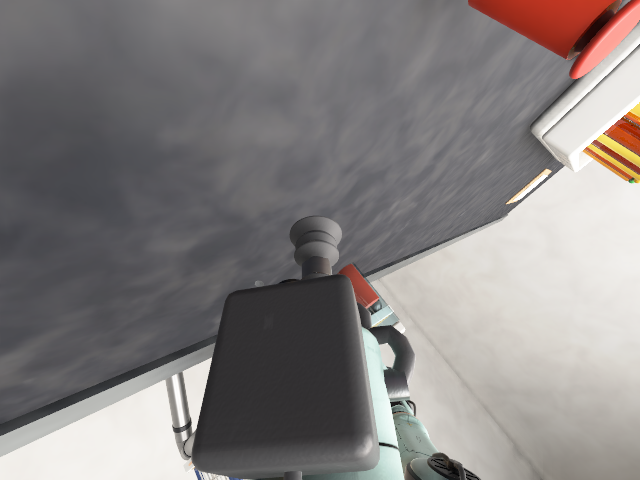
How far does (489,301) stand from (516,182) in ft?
10.67

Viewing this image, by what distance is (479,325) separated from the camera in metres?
3.86

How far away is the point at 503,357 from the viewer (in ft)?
12.21

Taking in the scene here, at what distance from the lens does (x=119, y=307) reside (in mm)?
225

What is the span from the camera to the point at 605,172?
2858 millimetres

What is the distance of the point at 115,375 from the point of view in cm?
31.2

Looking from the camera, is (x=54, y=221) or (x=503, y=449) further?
(x=503, y=449)

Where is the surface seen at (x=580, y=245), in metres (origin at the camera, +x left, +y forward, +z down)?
(-2.807, 3.062, 0.059)

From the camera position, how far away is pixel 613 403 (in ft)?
10.06

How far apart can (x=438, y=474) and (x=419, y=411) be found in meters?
3.73

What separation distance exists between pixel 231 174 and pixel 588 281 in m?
4.15

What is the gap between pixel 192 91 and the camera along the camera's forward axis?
13.4cm

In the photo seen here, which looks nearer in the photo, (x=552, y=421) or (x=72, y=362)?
(x=72, y=362)

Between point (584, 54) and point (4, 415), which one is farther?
point (4, 415)

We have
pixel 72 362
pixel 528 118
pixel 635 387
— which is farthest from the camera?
pixel 635 387

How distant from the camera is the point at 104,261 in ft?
0.59

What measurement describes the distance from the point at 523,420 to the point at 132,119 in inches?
199.19

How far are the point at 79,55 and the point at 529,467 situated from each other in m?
5.41

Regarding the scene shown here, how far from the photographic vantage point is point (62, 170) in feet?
0.41

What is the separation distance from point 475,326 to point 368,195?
429.7 centimetres

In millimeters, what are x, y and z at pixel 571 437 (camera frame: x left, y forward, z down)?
(-2972, 3357, 2334)

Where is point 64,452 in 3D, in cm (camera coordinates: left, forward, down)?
(163.4, 181.7, 135.9)

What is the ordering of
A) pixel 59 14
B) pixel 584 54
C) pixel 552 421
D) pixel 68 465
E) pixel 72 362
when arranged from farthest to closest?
pixel 552 421 > pixel 68 465 > pixel 72 362 > pixel 584 54 > pixel 59 14
